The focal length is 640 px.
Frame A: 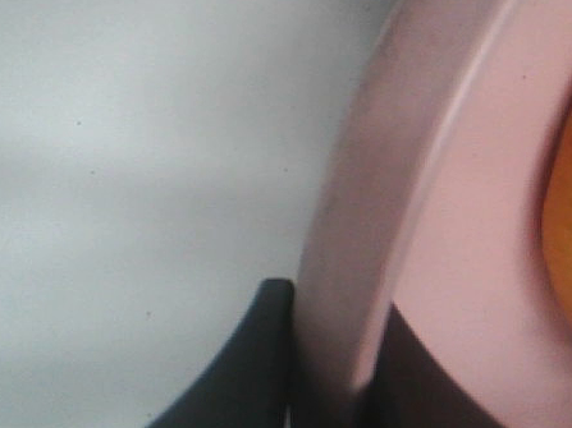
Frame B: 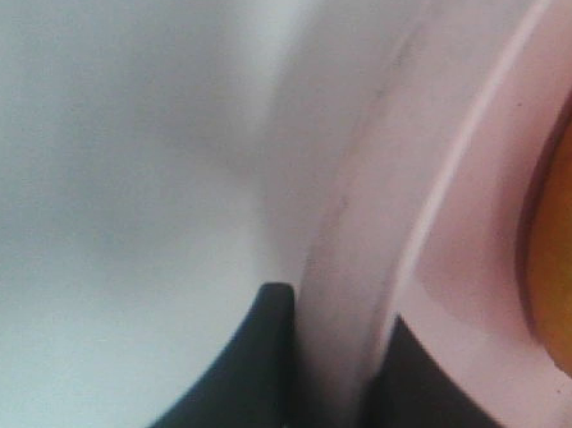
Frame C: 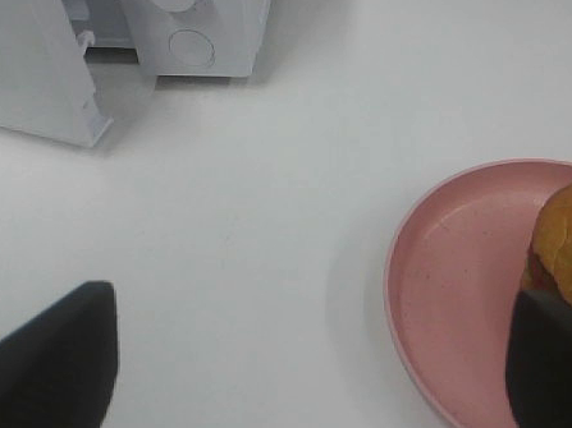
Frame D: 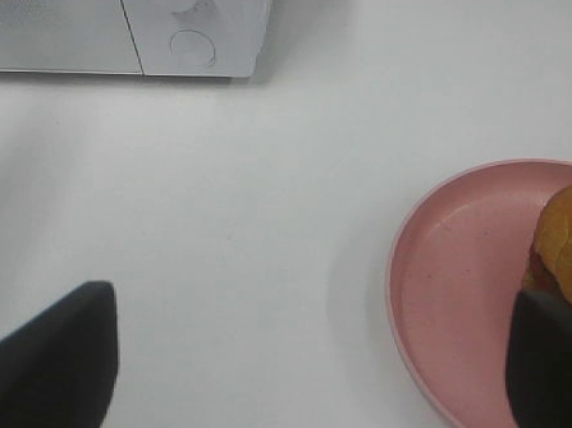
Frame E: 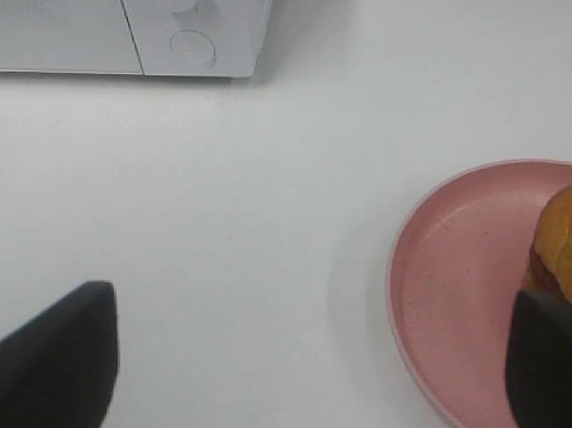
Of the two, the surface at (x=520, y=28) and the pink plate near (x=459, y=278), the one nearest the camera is the pink plate near (x=459, y=278).
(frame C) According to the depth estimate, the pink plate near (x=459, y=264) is 399 mm from the camera.
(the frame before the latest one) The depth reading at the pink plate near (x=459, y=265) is 397 mm.
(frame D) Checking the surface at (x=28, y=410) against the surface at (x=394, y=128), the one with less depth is the surface at (x=28, y=410).
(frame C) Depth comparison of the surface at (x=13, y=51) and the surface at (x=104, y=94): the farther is the surface at (x=104, y=94).
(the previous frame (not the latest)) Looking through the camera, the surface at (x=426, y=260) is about 401 mm away.
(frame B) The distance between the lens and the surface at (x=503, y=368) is 156 mm.
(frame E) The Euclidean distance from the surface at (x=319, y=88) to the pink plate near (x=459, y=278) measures 210 mm.
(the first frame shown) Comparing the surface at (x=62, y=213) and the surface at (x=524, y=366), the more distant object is the surface at (x=62, y=213).
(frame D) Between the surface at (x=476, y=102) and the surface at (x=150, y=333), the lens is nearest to the surface at (x=150, y=333).
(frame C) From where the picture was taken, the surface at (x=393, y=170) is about 462 mm away.
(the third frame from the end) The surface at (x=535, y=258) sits 334 mm from the camera.
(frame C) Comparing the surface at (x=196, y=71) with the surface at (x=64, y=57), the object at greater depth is the surface at (x=196, y=71).
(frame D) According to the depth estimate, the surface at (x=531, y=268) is 343 mm from the camera.
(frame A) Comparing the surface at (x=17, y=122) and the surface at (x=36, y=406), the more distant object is the surface at (x=36, y=406).
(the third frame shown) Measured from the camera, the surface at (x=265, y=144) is 488 mm away.
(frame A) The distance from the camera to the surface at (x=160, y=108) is 198 mm.
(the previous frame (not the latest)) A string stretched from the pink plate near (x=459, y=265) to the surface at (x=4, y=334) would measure 278 mm.
